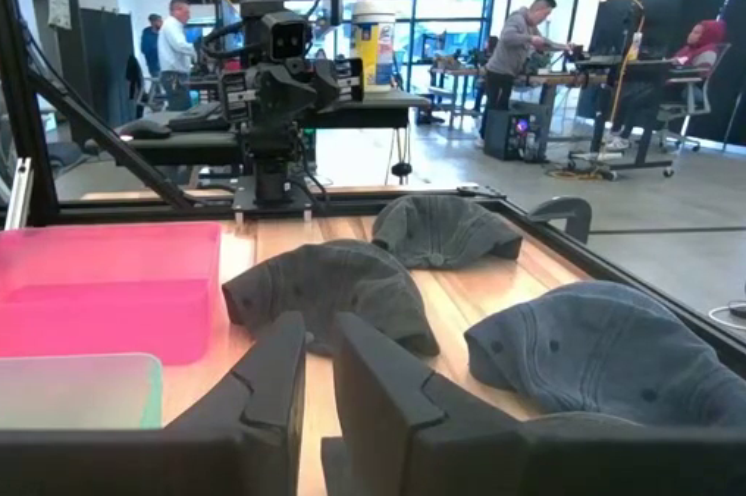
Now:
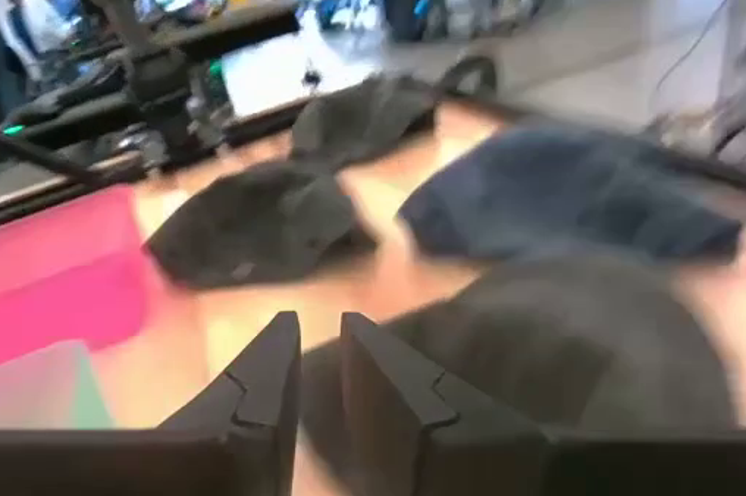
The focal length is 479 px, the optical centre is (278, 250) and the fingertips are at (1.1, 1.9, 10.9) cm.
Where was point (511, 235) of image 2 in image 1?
[572, 389]
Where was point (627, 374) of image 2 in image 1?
out of view
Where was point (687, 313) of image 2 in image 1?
out of view
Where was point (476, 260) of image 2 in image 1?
[530, 403]
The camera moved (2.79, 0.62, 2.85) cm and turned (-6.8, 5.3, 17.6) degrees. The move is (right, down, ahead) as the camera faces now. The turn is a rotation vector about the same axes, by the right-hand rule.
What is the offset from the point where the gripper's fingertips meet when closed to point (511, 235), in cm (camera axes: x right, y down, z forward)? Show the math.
In image 1: (572, 389)
Lens distortion: small, but the parallax is too slight for a reliable depth
Depth ≈ 33.1 cm
Right of the camera = (x - centre x) × depth / focal length = (511 - 278) × 33.1 / 479 = 16.1 cm
Down from the camera = (y - centre y) × depth / focal length = (235 - 250) × 33.1 / 479 = -1.0 cm
From the fingertips = (right, down, depth) - fingertips = (16.1, -1.0, 33.1) - (1.1, 1.9, 10.9) = (15.0, -2.9, 22.2) cm
Between the fingers? no
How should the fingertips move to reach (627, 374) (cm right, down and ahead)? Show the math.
In image 1: out of view, so can't triangulate
Depth ≈ 20.2 cm
Right of the camera ≈ 14.9 cm
Down from the camera ≈ 5.3 cm
From the fingertips = (right, down, depth) - fingertips = (14.9, 5.3, 20.2) - (1.1, 1.9, 10.9) = (13.8, 3.4, 9.3) cm
Between the fingers? no
